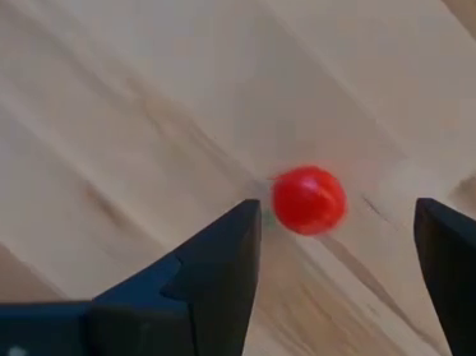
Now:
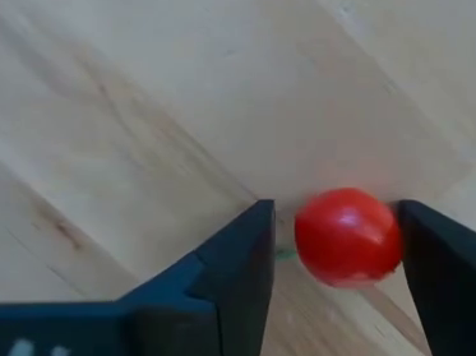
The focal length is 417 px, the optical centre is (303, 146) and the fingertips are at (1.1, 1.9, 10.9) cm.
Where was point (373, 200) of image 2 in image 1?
[329, 175]
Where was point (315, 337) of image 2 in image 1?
[298, 286]
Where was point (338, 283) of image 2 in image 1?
[304, 232]
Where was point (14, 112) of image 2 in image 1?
[76, 118]
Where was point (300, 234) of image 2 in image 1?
[276, 198]
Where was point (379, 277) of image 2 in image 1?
[333, 227]
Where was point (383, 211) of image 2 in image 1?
[336, 182]
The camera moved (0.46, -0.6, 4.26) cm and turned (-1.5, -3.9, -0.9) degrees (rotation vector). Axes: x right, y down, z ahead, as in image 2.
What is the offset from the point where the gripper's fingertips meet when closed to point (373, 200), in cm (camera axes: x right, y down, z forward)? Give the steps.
In image 1: (329, 175)
Lens distortion: small
Corrected for the turn = (329, 175) rotated by (1.5, 3.9, 0.9) degrees = (357, 165)
Parallax in y = 165 - 200 = -35 px
Pixels from centre = 165 - 146 = 19 px
Depth = (focal length * move down - pixels from centre * move ahead) / parallax = (417 * (-0.6) - 19 * 4.26) / (-35) = (-250.2 - 80.94) / (-35) = -331.14 / (-35) = 9.5 cm
Right of the camera = (x - centre x) * depth / focal length = (373 - 303) * 9.5 / 417 = 1.6 cm
Down from the camera = (y - centre y) * depth / focal length = (200 - 146) * 9.5 / 417 = 1.2 cm
From the fingertips = (right, down, depth) - fingertips = (1.6, 1.2, 9.5) - (1.1, 1.9, 10.9) = (0.5, -0.7, -1.4) cm
If I closed now, would that point be between the fingertips? maybe
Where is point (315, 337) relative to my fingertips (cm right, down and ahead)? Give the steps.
In image 1: (298, 286)
Lens distortion: small
Corrected for the turn = (298, 286) rotated by (1.5, 3.9, 0.9) degrees = (324, 274)
Parallax in y = 274 - 337 = -63 px
Pixels from centre = 274 - 146 = 128 px
Depth = (focal length * move down - pixels from centre * move ahead) / parallax = (417 * (-0.6) - 128 * 4.26) / (-63) = (-250.2 - 545.28) / (-63) = -795.48 / (-63) = 12.6 cm
Right of the camera = (x - centre x) * depth / focal length = (315 - 303) * 12.6 / 417 = 0.4 cm
Down from the camera = (y - centre y) * depth / focal length = (337 - 146) * 12.6 / 417 = 5.8 cm
From the fingertips = (right, down, depth) - fingertips = (0.4, 5.8, 12.6) - (1.1, 1.9, 10.9) = (-0.7, 3.9, 1.7) cm
If I closed now, would that point be between the fingertips? no
